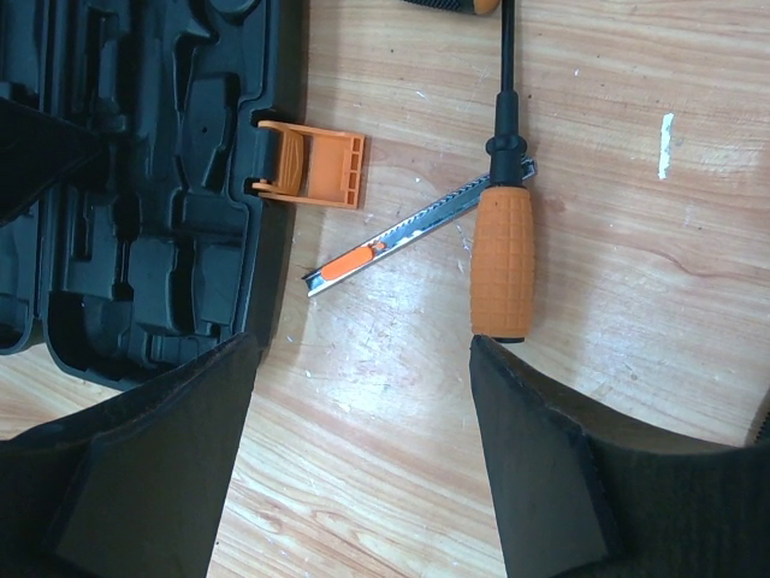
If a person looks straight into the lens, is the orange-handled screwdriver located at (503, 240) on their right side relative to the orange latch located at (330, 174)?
no

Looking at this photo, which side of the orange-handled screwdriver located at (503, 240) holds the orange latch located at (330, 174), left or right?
left

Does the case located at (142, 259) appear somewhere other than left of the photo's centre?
no

